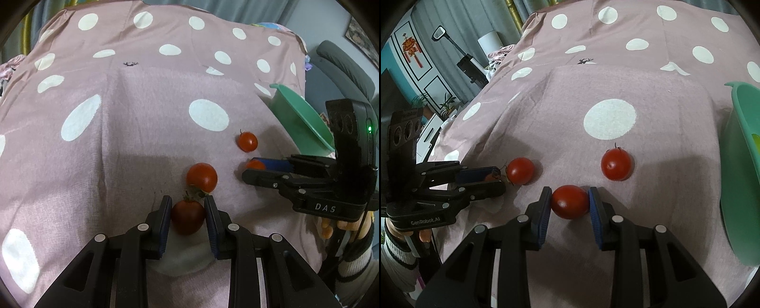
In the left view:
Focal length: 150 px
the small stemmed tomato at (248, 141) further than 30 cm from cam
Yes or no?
no
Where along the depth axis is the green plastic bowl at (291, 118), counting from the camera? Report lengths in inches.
8.0 in
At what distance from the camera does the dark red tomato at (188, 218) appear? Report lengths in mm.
104 mm
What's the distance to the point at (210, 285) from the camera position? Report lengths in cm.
7.4 cm
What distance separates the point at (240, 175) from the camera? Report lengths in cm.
17.1 cm
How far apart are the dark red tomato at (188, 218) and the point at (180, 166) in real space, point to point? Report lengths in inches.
2.5 in
